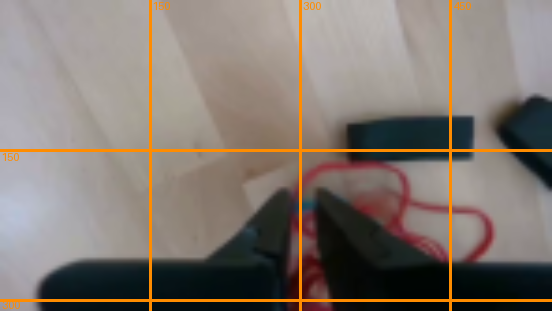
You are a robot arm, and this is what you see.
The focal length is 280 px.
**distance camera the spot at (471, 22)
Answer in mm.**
~127 mm

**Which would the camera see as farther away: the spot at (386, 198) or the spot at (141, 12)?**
the spot at (386, 198)

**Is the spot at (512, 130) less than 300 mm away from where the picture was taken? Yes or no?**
yes

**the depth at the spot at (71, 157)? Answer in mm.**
~128 mm

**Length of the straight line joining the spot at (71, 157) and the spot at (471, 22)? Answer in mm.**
~194 mm

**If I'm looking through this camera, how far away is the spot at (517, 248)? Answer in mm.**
~155 mm

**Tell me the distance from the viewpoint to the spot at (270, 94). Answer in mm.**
~128 mm

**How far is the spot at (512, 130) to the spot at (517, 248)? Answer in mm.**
~71 mm

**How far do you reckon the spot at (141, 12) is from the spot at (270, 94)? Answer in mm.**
~64 mm

